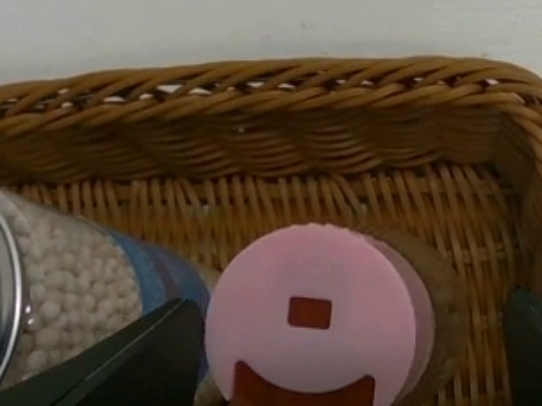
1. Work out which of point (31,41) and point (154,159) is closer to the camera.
Point (154,159).
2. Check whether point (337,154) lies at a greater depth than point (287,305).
Yes.
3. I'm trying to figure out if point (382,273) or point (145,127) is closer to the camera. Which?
Point (382,273).
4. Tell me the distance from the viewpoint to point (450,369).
22.6 centimetres.
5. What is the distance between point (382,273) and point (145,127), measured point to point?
12.7 centimetres.
